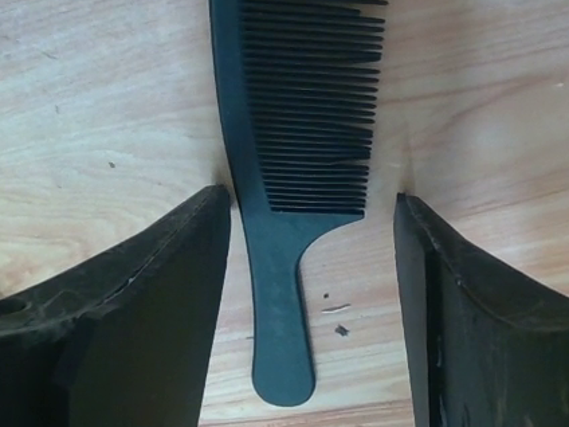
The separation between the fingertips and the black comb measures 4.6 centimetres.
